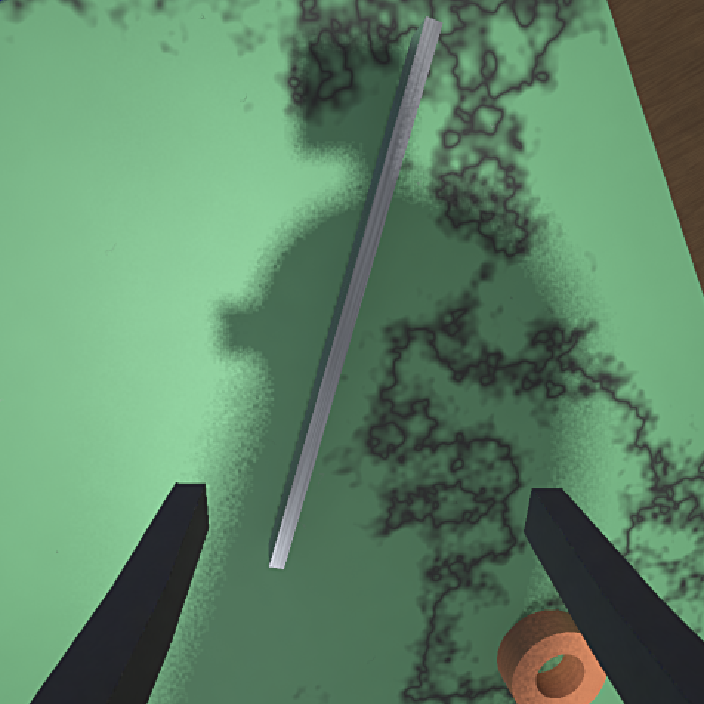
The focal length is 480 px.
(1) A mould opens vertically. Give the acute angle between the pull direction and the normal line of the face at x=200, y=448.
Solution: 0 deg
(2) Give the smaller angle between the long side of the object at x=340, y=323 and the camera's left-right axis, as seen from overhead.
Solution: 74 deg
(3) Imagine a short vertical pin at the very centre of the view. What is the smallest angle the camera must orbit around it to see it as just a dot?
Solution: 16 deg
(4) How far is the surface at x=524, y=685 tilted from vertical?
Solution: 90 deg
